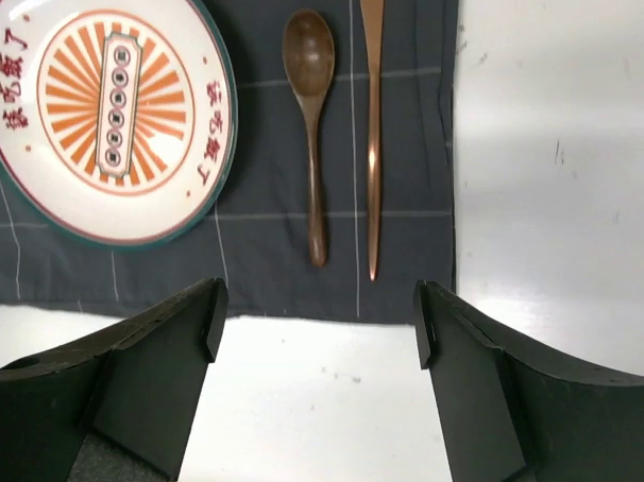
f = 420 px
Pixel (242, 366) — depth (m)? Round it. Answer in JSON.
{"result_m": 0.34}

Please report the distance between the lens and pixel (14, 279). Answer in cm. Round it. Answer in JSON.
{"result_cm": 36}

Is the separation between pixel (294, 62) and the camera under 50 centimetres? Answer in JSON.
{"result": true}

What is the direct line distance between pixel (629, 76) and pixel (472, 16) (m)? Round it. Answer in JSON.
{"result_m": 0.10}

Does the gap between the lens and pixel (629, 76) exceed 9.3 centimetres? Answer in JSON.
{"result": true}

